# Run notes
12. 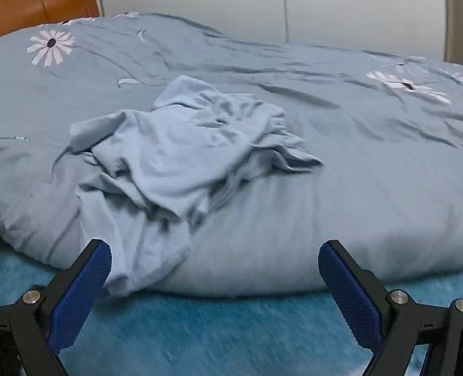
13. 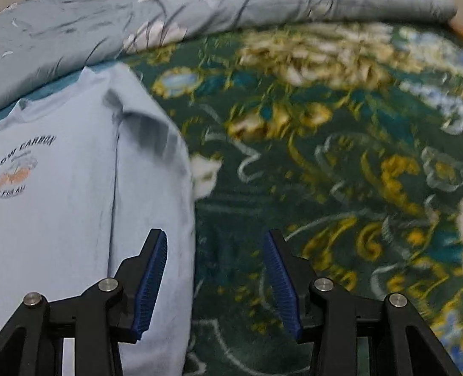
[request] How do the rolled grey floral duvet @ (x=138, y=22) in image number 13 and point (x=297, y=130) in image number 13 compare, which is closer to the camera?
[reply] I'd say point (x=297, y=130) in image number 13.
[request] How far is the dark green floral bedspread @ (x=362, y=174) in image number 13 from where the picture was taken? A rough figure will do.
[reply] 0.20 m.
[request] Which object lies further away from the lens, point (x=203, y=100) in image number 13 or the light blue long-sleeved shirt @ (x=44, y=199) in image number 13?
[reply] My answer is point (x=203, y=100) in image number 13.
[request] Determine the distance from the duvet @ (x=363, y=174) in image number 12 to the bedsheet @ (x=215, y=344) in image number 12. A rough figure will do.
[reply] My estimate is 0.19 m.
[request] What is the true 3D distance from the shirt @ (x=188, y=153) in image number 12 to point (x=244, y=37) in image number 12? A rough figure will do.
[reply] Roughly 1.27 m in a straight line.
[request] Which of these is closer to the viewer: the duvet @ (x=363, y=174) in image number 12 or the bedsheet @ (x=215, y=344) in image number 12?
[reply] That's the bedsheet.
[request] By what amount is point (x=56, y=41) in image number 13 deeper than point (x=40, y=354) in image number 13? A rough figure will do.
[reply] 0.51 m more distance.
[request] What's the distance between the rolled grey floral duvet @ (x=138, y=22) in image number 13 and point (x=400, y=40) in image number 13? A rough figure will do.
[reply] Close to 0.53 m.
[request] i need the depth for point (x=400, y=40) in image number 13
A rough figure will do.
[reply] About 0.36 m.
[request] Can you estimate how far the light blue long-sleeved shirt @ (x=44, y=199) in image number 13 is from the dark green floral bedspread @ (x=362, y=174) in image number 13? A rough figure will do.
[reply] They're about 0.31 m apart.
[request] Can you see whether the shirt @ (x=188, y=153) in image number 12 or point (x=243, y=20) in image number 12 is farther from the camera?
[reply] It's point (x=243, y=20) in image number 12.
